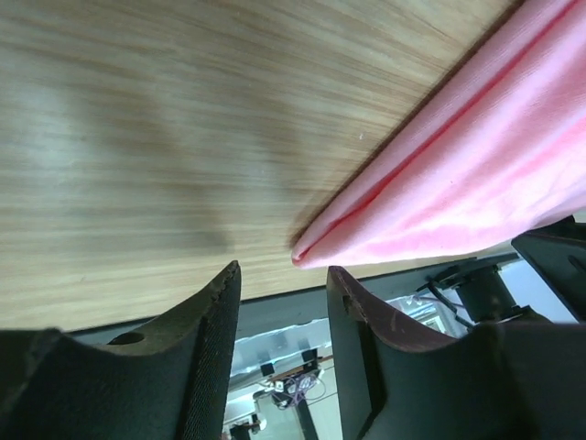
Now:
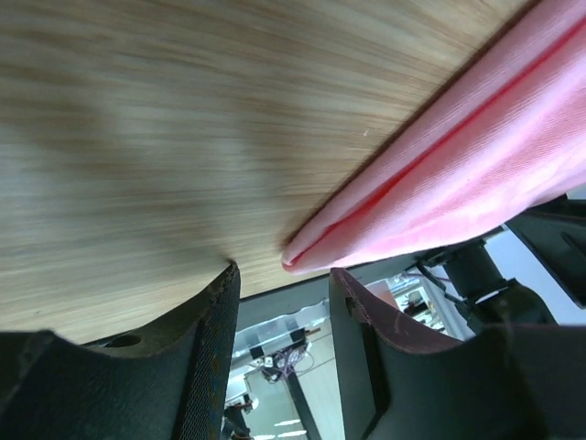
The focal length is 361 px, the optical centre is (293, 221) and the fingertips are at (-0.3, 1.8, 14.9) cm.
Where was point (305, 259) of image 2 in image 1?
[311, 255]
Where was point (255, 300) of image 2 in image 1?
[266, 302]
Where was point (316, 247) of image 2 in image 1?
[321, 243]
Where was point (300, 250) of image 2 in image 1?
[308, 245]
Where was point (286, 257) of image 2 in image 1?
[295, 251]
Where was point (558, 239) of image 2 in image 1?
[565, 263]
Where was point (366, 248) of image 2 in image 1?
[367, 246]
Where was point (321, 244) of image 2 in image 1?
[326, 239]
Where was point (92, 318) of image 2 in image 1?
[123, 294]
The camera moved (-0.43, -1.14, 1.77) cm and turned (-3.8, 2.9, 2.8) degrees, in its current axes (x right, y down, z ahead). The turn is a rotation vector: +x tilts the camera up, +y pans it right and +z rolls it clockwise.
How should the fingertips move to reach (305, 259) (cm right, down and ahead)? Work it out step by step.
Match in image 1: (311, 255)
Lens distortion: small
Without the rotation = (311, 255) rotated by (3.8, -2.9, -2.8) degrees = (294, 230)
Parallax in y = 230 − 259 = -29 px
Pixels from centre = 230 − 221 = 9 px
Depth = (focal length × move down − pixels from centre × move ahead) / parallax = (361 × (-1.14) − 9 × 1.77) / (-29) = (-411.54 − 15.93) / (-29) = -427.47 / (-29) = 14.7 cm
Right of the camera = (x − centre x) × depth / focal length = (305 − 293) × 14.7 / 361 = 0.5 cm
Down from the camera = (y − centre y) × depth / focal length = (259 − 221) × 14.7 / 361 = 1.5 cm
From the fingertips = (right, down, depth) − fingertips = (0.5, 1.5, 14.7) − (-0.3, 1.8, 14.9) = (0.8, -0.3, -0.2) cm
Between the fingers? yes
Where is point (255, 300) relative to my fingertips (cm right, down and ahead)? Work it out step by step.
Match in image 1: (266, 302)
Lens distortion: small
Without the rotation = (266, 302) rotated by (3.8, -2.9, -2.8) degrees = (251, 279)
Parallax in y = 279 − 300 = -21 px
Pixels from centre = 279 − 221 = 58 px
Depth = (focal length × move down − pixels from centre × move ahead) / parallax = (361 × (-1.14) − 58 × 1.77) / (-21) = (-411.54 − 102.66) / (-21) = -514.2 / (-21) = 24.5 cm
Right of the camera = (x − centre x) × depth / focal length = (255 − 293) × 24.5 / 361 = -2.6 cm
Down from the camera = (y − centre y) × depth / focal length = (300 − 221) × 24.5 / 361 = 5.4 cm
From the fingertips = (right, down, depth) − fingertips = (-2.6, 5.4, 24.5) − (-0.3, 1.8, 14.9) = (-2.3, 3.6, 9.6) cm
Between the fingers? no
